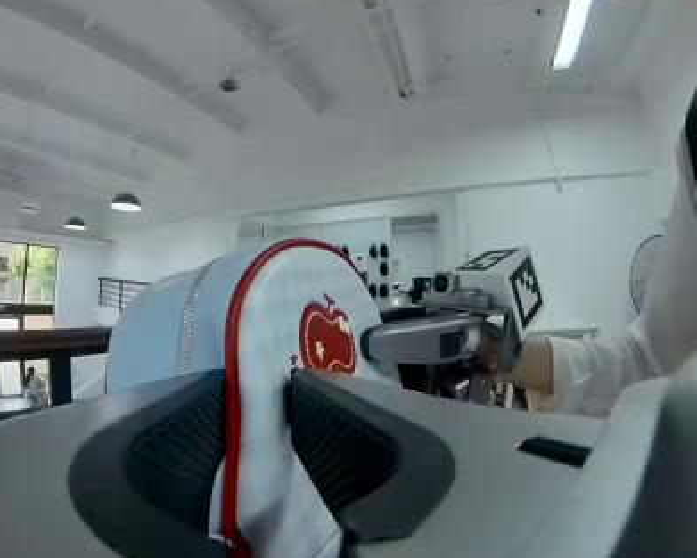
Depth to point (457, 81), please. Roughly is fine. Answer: 295 cm
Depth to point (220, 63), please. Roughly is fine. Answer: 240 cm
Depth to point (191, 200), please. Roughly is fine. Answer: 452 cm
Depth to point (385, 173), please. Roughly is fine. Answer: 340 cm
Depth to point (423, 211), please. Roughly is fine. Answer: 515 cm
